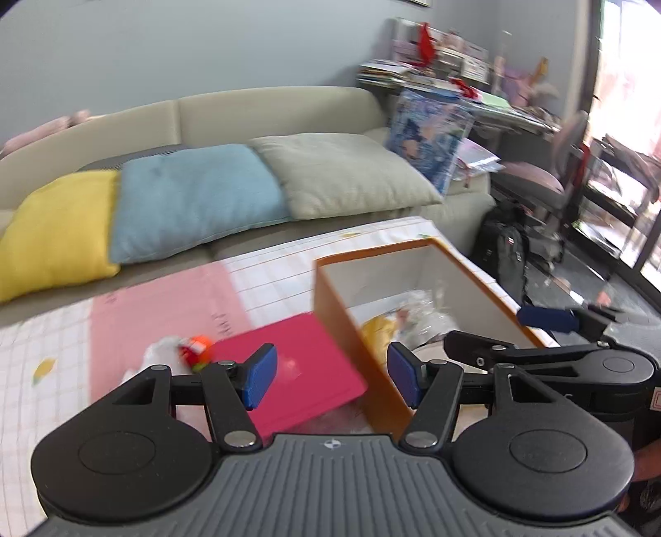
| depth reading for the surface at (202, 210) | 23.2 inches |
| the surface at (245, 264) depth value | 22.9 inches |
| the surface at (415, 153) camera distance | 37.0 inches |
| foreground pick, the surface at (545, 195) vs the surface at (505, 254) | the surface at (505, 254) |
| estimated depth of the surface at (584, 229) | 59.1 inches |
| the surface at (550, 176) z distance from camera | 53.6 inches |
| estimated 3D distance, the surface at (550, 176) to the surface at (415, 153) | 42.1 inches |
